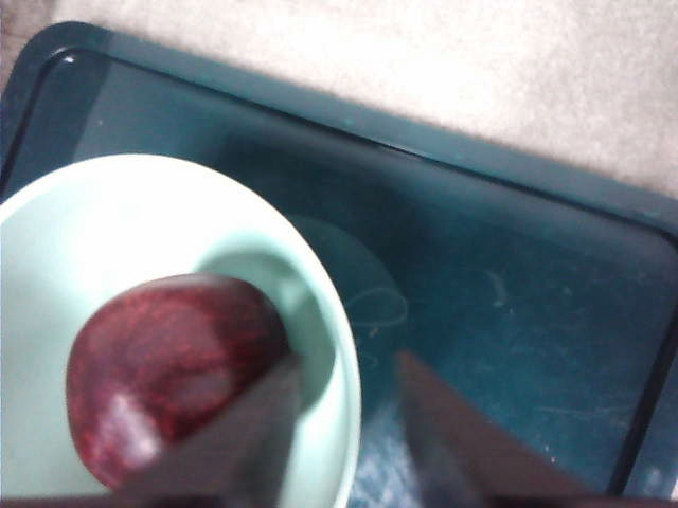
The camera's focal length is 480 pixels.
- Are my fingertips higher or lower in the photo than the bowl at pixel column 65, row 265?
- The fingertips are lower in the photo.
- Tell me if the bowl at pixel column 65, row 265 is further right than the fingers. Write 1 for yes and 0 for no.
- 0
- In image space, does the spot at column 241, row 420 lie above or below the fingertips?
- The spot at column 241, row 420 appears below the fingertips in the photo.
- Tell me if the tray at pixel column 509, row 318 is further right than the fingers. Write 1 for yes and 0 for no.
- 1
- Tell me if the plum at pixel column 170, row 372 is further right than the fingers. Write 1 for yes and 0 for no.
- 0
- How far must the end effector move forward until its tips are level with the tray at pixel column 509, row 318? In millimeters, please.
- 29 millimeters more.
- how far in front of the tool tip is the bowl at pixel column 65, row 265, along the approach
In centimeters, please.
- Approximately 2.7 centimeters.
